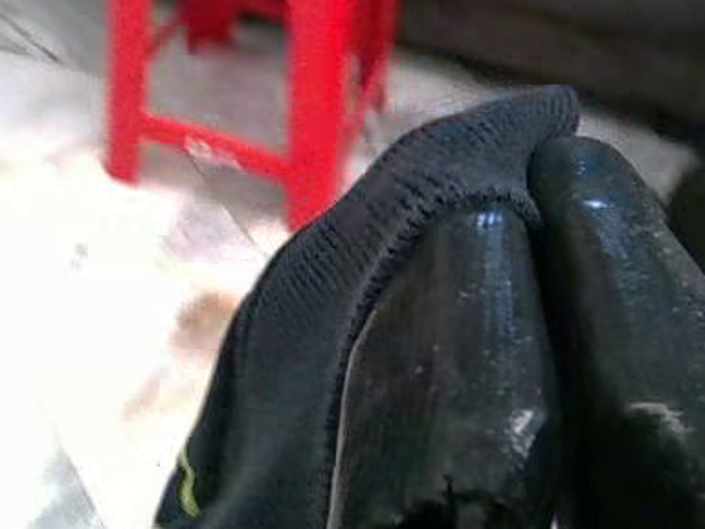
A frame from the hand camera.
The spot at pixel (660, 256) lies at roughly 6.5 centimetres from the camera.
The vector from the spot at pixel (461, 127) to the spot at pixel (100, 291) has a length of 90.0 centimetres.
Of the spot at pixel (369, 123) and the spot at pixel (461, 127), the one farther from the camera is the spot at pixel (369, 123).
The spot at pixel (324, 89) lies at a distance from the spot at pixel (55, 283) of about 40.7 centimetres.
